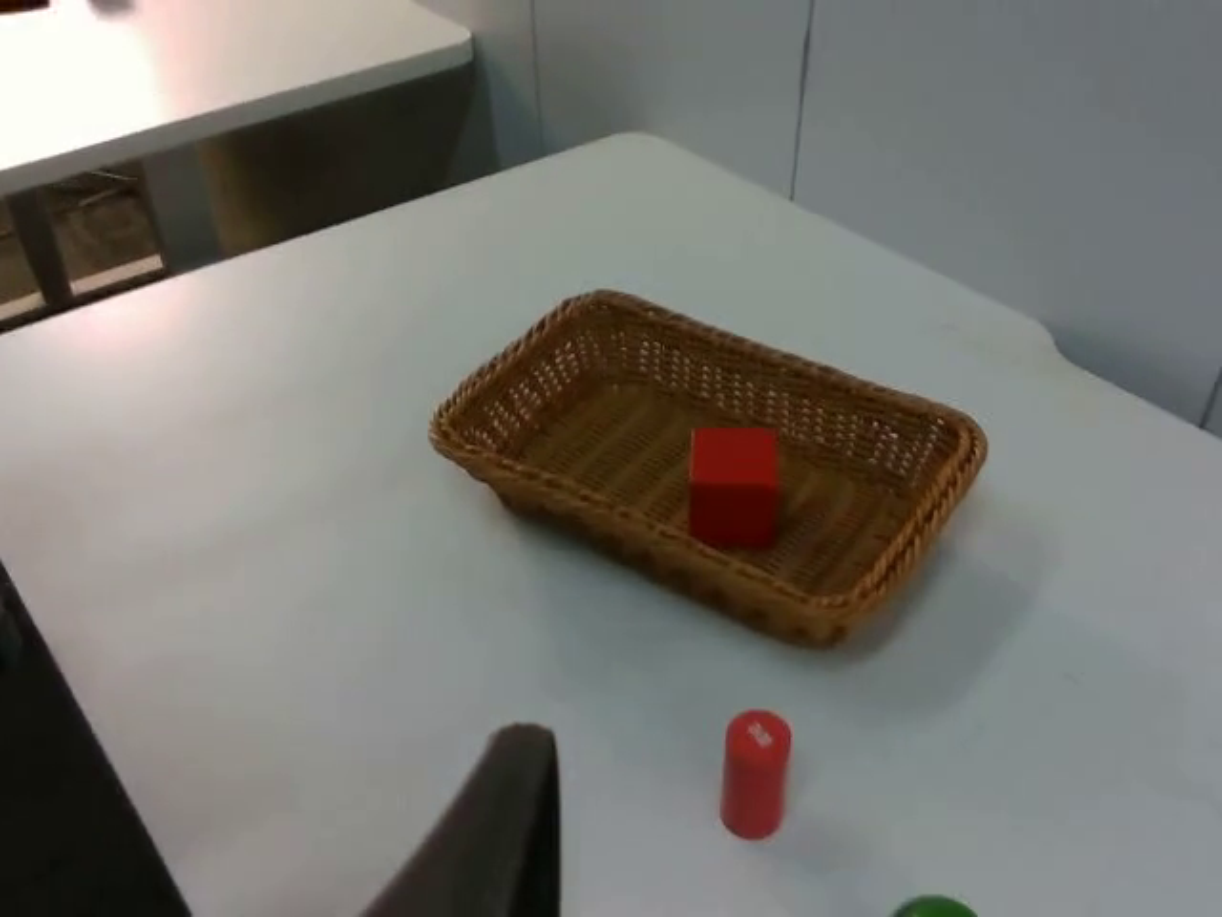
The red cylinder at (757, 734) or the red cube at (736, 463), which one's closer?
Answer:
the red cylinder
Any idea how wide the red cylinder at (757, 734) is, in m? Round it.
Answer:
approx. 0.03 metres
